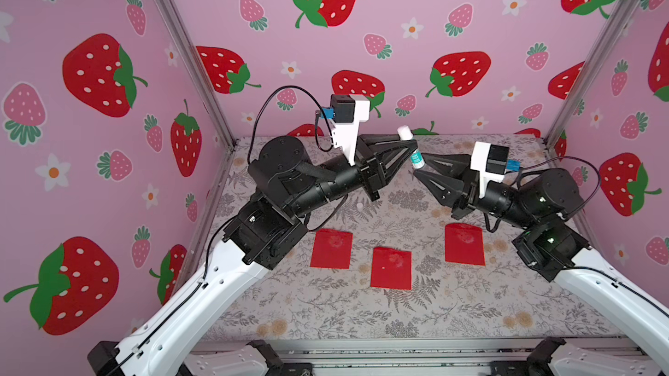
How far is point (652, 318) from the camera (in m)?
0.431
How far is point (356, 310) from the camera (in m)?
0.861
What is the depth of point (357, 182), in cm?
48.0
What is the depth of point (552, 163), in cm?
123.0
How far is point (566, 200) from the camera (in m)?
0.457
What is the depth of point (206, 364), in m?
0.519
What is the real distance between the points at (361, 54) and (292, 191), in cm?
70.1
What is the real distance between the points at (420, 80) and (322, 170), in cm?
72.2
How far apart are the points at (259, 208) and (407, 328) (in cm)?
55.6
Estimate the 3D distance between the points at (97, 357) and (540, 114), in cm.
129.1
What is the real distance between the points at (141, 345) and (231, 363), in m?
0.221
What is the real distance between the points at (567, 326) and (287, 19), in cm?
108.6
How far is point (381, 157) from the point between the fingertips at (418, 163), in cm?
9.4
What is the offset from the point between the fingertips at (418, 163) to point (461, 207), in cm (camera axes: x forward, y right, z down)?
-0.6, 6.9, 7.2
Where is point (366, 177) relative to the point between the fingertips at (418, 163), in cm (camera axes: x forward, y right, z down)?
-9.3, -8.2, 2.2
